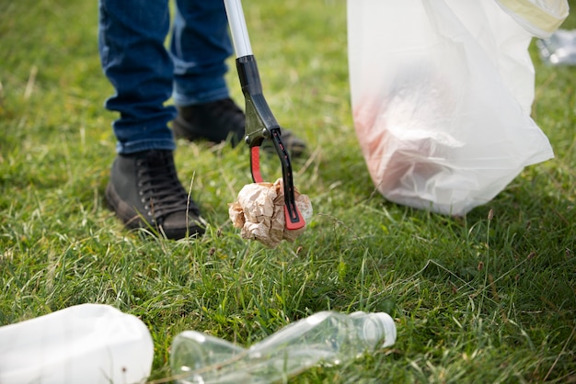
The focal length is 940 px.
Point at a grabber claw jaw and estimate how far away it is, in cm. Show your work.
Position in the image: (261, 132)
Opposite edges: (241, 57), (294, 228)
Size in the image = sqrt((294 - 241)^2 + (228 - 57)^2) = 179 px
Physical size: about 23.8 cm
Distance from the camera = focal length * physical size / size in the image = 940 * 23.8 / 179 = 125.0 cm
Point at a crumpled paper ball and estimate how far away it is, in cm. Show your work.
Position in the image: (266, 213)
Opposite edges: (228, 208), (311, 217)
Size in the image = sqrt((311 - 228)^2 + (217 - 208)^2) = 83 px
Physical size: about 10.7 cm
Distance from the camera = focal length * physical size / size in the image = 940 * 10.7 / 83 = 121.2 cm
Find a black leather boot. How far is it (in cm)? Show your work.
Position in the image: (153, 195)
Opposite edges: (114, 161), (200, 235)
Size in the image = sqrt((200 - 114)^2 + (235 - 161)^2) = 113 px
Physical size: about 18.3 cm
Distance from the camera = focal length * physical size / size in the image = 940 * 18.3 / 113 = 152.2 cm
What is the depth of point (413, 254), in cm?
136.1
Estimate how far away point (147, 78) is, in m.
1.51
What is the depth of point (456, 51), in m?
1.38
